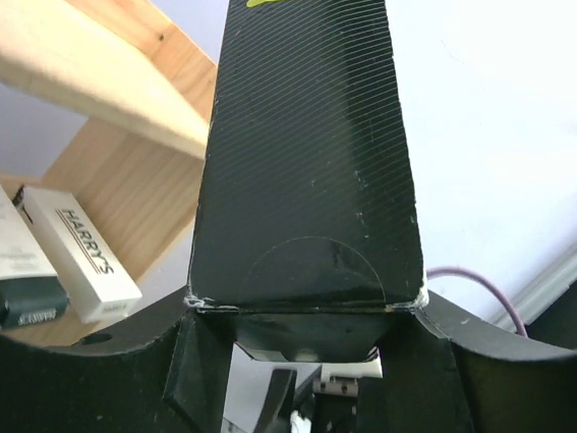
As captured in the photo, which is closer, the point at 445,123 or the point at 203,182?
the point at 203,182

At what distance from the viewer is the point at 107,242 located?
486mm

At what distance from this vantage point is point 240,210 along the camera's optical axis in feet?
0.303

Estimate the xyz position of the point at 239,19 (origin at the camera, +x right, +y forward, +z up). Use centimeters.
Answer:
(-1.5, 12.2, 6.0)

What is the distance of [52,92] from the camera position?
0.222m

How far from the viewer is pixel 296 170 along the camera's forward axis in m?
0.094

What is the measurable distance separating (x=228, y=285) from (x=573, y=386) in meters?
0.063

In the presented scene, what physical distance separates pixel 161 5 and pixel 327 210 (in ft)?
1.969

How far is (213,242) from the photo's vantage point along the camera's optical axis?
91mm

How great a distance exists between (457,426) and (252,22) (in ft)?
0.377

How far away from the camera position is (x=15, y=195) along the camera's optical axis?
1.470ft

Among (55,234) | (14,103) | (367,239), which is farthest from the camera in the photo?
(14,103)

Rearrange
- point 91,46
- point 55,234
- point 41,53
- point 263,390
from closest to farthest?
point 41,53, point 91,46, point 55,234, point 263,390

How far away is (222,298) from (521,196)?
699 mm

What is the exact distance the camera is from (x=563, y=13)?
1.834 feet

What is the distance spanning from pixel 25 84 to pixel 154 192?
0.869 feet

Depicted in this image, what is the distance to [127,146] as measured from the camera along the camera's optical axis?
48.6 centimetres

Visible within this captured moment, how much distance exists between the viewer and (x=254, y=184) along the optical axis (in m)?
0.094

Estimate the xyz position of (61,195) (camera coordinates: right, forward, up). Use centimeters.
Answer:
(-26.7, 47.5, 2.5)

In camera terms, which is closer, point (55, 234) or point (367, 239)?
point (367, 239)

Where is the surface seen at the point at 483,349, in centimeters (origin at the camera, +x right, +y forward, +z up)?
(3.0, 6.1, -2.1)

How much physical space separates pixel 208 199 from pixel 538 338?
89.0cm

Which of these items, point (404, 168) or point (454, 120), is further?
point (454, 120)
